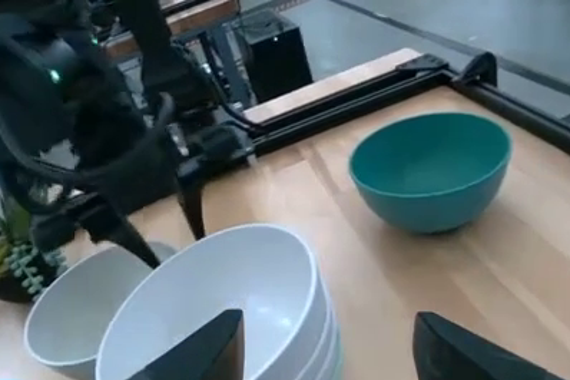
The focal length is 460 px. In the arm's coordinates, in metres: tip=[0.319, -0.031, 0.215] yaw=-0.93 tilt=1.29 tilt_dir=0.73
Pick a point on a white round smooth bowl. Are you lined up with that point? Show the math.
White round smooth bowl: at (78, 306)
Where the gripper would land if it went straight down: below the image
Offset right in the image ≈ -0.279 m
Offset up in the image ≈ 0.253 m
Image right, in the arm's axes = (cos(yaw), sin(yaw)) = (cos(-0.93), sin(-0.93)) = (0.598, -0.802)
Image up, in the arm's axes = (-sin(yaw), cos(yaw)) = (0.802, 0.598)
Move = offset right × image right + offset up × image up = -0.279 × (0.598, -0.802) + 0.253 × (0.802, 0.598) = (0.036, 0.375) m
Target = tip + move = (0.319, -0.031) + (0.036, 0.375) = (0.355, 0.344) m
Distance to move = √(0.036² + 0.375²) = 0.377 m
Lined up (within 0.02 m)? 0.377 ≥ 0.02, so no
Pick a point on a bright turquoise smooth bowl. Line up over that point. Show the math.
Bright turquoise smooth bowl: at (430, 162)
Where the gripper would land if it went straight down: below the image
Offset right in the image ≈ 0.093 m
Offset up in the image ≈ 0.394 m
Image right, in the arm's axes = (cos(yaw), sin(yaw)) = (cos(-0.93), sin(-0.93)) = (0.598, -0.802)
Image up, in the arm's axes = (-sin(yaw), cos(yaw)) = (0.802, 0.598)
Move = offset right × image right + offset up × image up = 0.093 × (0.598, -0.802) + 0.394 × (0.802, 0.598) = (0.372, 0.161) m
Target = tip + move = (0.319, -0.031) + (0.372, 0.161) = (0.691, 0.130) m
Distance to move = √(0.372² + 0.161²) = 0.405 m
Lined up already (within 0.02 m)? 0.405 ≥ 0.02, so no
